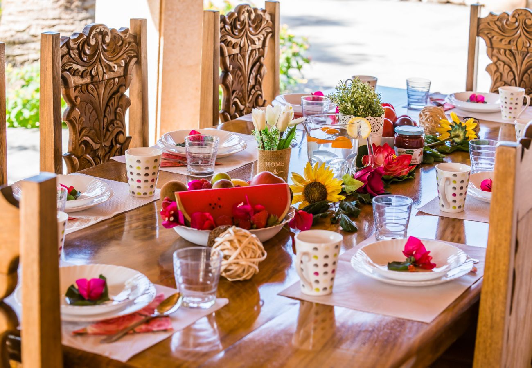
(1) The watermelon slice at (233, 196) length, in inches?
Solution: 10.3 in
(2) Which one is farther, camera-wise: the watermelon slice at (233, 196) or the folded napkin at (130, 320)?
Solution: The watermelon slice
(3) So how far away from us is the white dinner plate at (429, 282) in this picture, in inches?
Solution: 81.8 in
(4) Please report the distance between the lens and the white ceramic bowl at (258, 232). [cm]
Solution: 226.9 cm
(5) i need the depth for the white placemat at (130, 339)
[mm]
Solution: 1861 mm
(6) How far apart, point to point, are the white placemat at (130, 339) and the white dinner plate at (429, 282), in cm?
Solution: 64.0 cm
